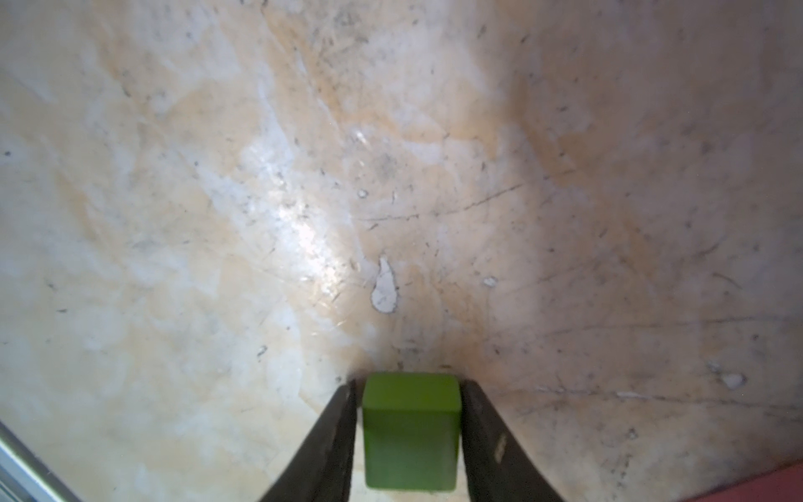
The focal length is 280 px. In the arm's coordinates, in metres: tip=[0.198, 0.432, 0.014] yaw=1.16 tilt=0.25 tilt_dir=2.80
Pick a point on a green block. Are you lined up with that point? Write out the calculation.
Green block: at (410, 429)
Spot straight below the gripper: (403, 409)
Gap right in the image ≈ 0.002 m
Gap up in the image ≈ 0.002 m
Image right, in the arm's axes = (cos(yaw), sin(yaw)) = (cos(1.16), sin(1.16)) = (0.399, 0.917)
Image up, in the arm's axes = (-sin(yaw), cos(yaw)) = (-0.917, 0.399)
Move = gap right · image right + gap up · image up = 0.002 · (0.399, 0.917) + 0.002 · (-0.917, 0.399) = (-0.001, 0.003) m
New position = tip + move = (0.198, 0.432) + (-0.001, 0.003) = (0.197, 0.435) m
Length of the move = √((-0.001)² + 0.003²) = 0.003 m
Lined up (within 0.02 m)? 0.003 < 0.02, so yes
